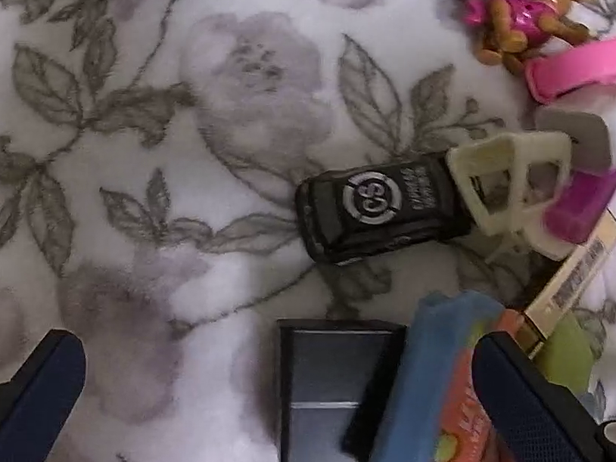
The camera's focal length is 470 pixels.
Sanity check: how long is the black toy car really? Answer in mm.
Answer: around 57 millimetres
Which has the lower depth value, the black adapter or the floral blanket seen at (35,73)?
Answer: the black adapter
